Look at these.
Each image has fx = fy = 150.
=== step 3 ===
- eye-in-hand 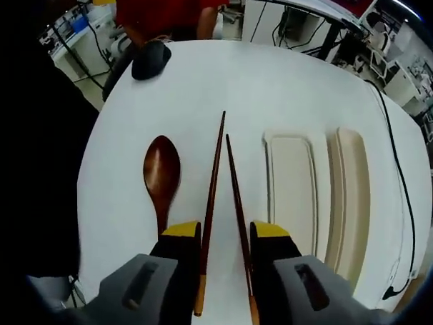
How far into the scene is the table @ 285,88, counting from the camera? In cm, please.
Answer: 17.9 centimetres
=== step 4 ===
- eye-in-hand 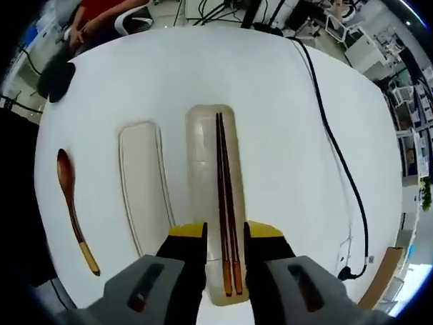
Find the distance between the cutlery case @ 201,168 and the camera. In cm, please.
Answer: 16.3 centimetres
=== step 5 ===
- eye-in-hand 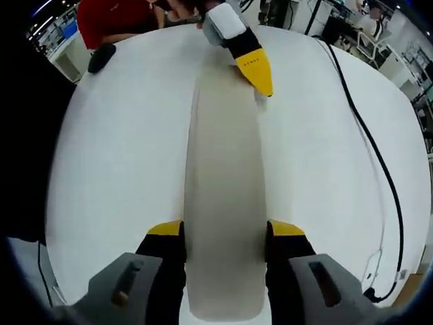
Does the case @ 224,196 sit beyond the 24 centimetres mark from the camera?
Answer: no
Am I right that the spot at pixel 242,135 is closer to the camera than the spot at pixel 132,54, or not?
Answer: yes
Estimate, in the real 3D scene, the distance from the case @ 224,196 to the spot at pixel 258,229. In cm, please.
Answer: 3.3 centimetres
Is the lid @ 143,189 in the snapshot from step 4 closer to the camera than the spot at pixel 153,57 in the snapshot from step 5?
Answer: yes
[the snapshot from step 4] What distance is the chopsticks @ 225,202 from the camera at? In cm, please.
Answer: 15.9 centimetres
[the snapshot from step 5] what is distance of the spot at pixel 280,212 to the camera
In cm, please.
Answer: 12.3 centimetres
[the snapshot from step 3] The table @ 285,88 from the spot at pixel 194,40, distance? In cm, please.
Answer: 20.7 centimetres
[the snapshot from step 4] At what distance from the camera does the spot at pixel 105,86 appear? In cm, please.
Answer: 16.2 centimetres
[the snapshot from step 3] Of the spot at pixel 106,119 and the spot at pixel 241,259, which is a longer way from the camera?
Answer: the spot at pixel 106,119
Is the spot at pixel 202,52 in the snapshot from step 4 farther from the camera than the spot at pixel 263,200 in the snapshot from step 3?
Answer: yes
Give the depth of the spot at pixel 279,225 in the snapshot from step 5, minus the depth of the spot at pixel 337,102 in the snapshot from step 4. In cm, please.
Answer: -12.3 centimetres
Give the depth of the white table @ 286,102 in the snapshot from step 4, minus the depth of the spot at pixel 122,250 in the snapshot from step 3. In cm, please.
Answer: 7.2 centimetres
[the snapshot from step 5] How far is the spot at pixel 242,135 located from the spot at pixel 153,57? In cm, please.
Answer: 21.9 centimetres
